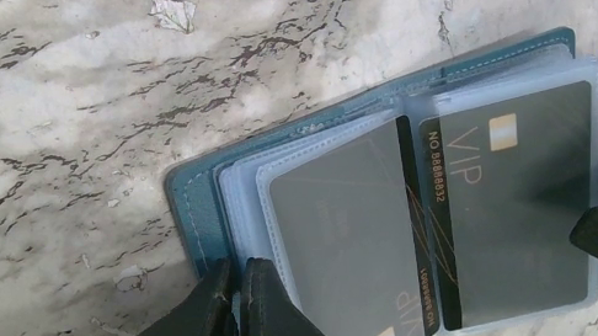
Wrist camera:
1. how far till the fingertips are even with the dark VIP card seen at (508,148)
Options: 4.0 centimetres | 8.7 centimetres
4.0 centimetres
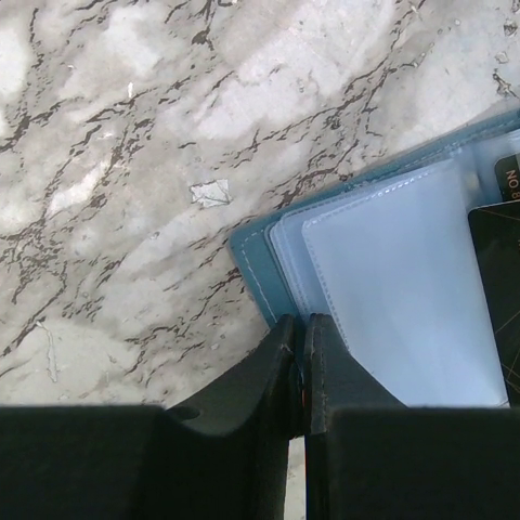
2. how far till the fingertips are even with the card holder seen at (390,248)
1.8 centimetres
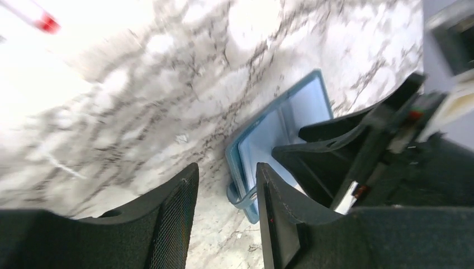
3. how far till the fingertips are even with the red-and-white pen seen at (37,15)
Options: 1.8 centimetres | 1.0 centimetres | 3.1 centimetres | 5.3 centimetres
5.3 centimetres
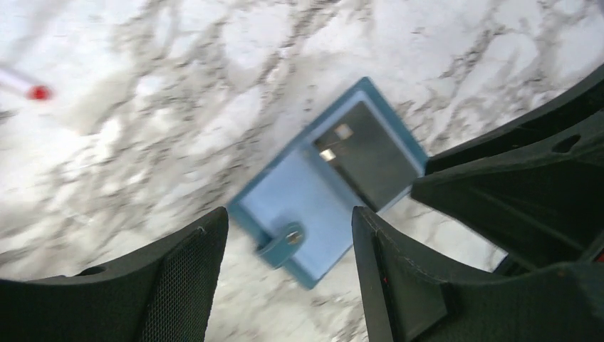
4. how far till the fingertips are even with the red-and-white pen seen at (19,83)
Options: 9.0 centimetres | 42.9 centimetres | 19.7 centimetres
9.0 centimetres
